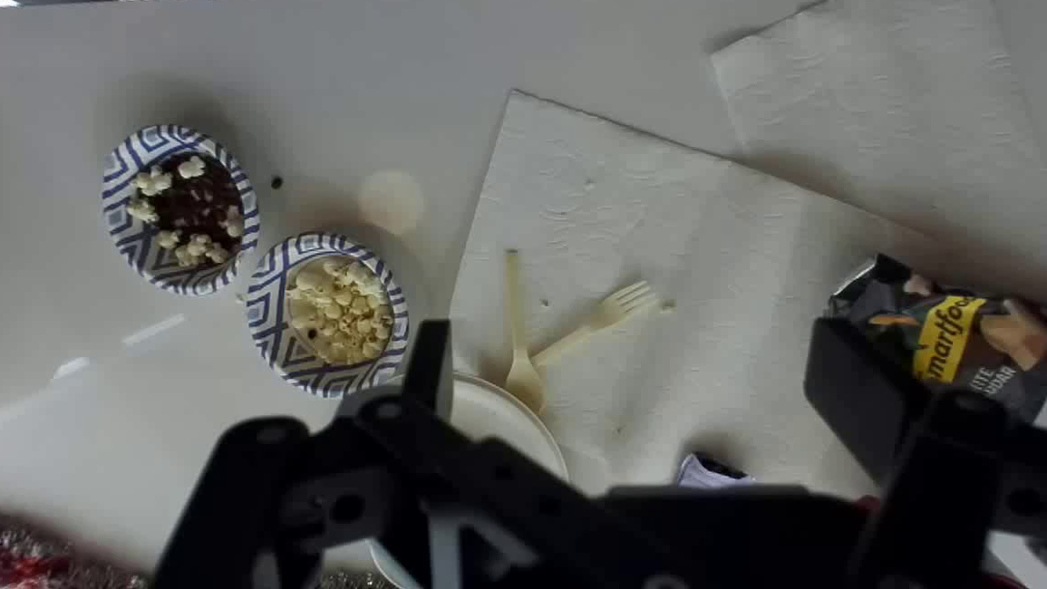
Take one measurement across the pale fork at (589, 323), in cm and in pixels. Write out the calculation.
Actual size ~ 10.2 cm
Edges: (546, 347), (651, 290)
Size in pixels = sqrt((651 - 546)**2 + (347 - 290)**2) = 119 px
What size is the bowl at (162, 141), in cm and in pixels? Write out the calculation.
Actual size ~ 15.0 cm
Edges: (123, 141), (234, 276)
Size in pixels = sqrt((234 - 123)**2 + (276 - 141)**2) = 175 px
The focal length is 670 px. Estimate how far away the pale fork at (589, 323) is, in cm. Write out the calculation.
Depth = focal length * actual size / size in pixels = 670 * 10.2 / 119 = 57.4 cm
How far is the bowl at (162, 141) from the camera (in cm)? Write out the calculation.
Depth = focal length * actual size / size in pixels = 670 * 15.0 / 175 = 57.4 cm
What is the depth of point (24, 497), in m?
0.751
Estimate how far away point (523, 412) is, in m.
0.575
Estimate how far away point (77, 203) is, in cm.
63.9
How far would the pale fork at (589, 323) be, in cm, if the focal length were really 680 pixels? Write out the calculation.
Depth = focal length * actual size / size in pixels = 680 * 10.2 / 119 = 58.3 cm
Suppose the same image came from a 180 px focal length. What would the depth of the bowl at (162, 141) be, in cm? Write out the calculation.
Depth = focal length * actual size / size in pixels = 180 * 15.0 / 175 = 15.4 cm
